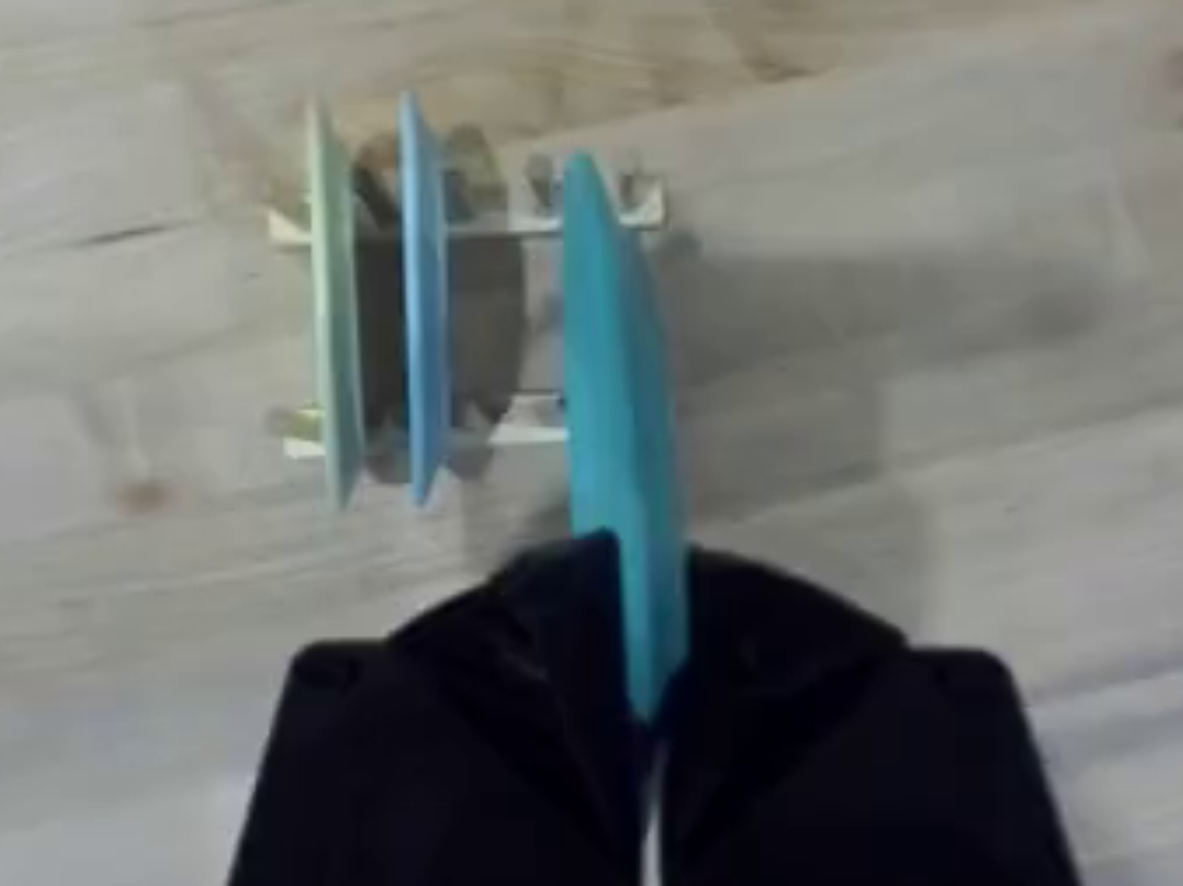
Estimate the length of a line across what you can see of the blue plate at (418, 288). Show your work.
Real span: about 9.5 cm
Edges: (421, 113), (432, 484)
Span in the image = sqrt((432 - 421)^2 + (484 - 113)^2) = 371 px
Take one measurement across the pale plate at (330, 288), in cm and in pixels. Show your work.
Real span: about 10.0 cm
Edges: (326, 113), (344, 504)
Span in the image = sqrt((344 - 326)^2 + (504 - 113)^2) = 391 px
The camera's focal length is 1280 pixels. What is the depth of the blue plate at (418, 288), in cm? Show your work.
Distance from the camera = focal length * real span / span in the image = 1280 * 9.5 / 371 = 32.8 cm
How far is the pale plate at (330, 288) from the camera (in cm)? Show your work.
Distance from the camera = focal length * real span / span in the image = 1280 * 10.0 / 391 = 32.7 cm
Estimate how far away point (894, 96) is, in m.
0.429
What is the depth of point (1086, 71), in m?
0.431
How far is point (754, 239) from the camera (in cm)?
42.8
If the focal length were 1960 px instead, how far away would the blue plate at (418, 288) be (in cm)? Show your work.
Distance from the camera = focal length * real span / span in the image = 1960 * 9.5 / 371 = 50.2 cm
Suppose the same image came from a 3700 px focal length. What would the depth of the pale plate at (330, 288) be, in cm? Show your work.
Distance from the camera = focal length * real span / span in the image = 3700 * 10.0 / 391 = 94.6 cm
